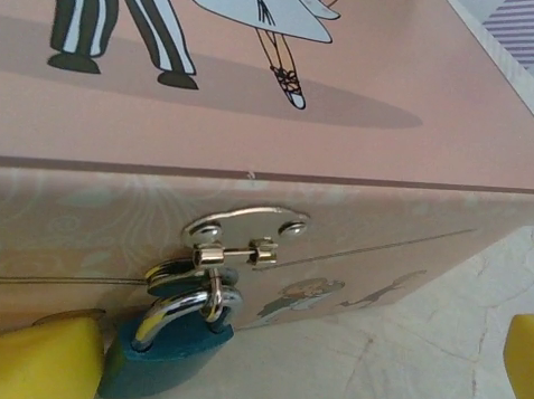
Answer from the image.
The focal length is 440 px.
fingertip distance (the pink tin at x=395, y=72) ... 71 millimetres
